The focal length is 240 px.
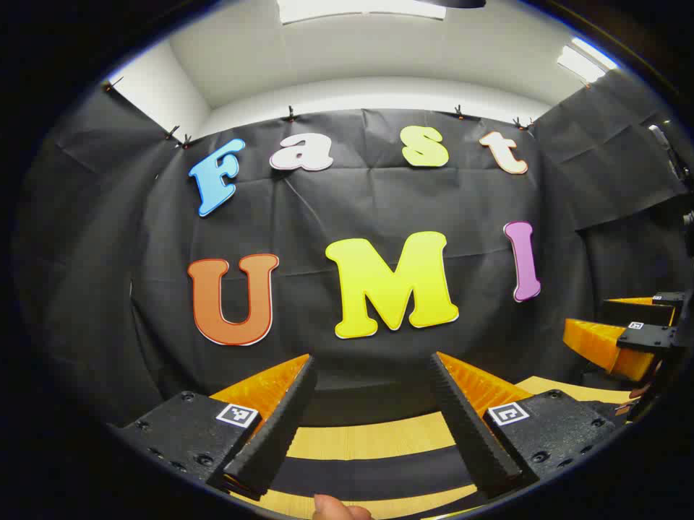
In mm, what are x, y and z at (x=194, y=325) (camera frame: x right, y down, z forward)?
(-492, 226, 590)

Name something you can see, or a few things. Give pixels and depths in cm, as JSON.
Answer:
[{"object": "black cloth wall", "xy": [378, 202], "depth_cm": 67.7}, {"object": "wooden table", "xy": [363, 437], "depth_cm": 45.1}]

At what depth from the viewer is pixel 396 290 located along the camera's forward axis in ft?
1.928

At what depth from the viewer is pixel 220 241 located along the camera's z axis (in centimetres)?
66.4

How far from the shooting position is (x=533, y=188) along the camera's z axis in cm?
65.0

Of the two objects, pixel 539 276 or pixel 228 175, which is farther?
pixel 228 175

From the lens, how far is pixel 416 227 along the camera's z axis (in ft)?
2.108

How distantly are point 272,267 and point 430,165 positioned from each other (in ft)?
2.145

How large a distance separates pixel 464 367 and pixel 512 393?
39mm

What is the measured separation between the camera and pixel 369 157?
74.8 cm

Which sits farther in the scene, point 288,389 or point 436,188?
point 436,188

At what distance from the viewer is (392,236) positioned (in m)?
0.636

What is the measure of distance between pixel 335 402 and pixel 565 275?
3.059 feet

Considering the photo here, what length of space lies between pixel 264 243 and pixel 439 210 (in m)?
0.537

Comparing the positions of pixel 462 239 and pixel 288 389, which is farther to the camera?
pixel 462 239

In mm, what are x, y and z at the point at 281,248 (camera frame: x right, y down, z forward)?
(-188, -37, 645)

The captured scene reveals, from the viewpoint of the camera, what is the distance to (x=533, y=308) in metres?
0.561

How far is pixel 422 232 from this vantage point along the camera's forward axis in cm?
62.5
